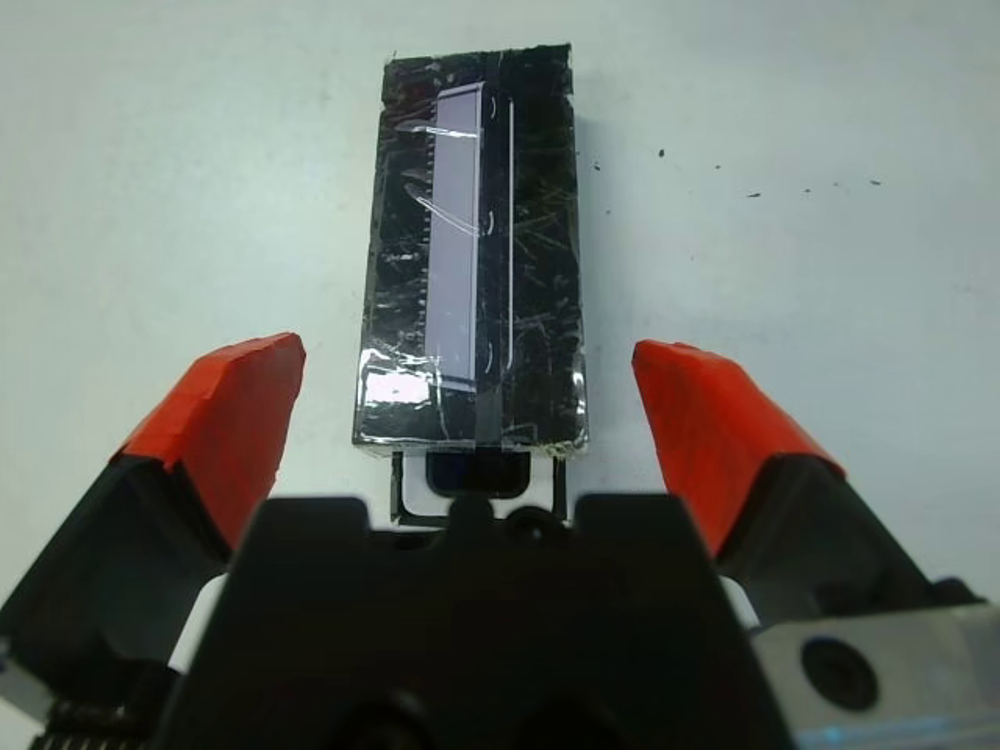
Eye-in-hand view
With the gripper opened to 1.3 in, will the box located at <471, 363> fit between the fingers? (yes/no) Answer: no
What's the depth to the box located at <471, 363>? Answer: roughly 0.119 m
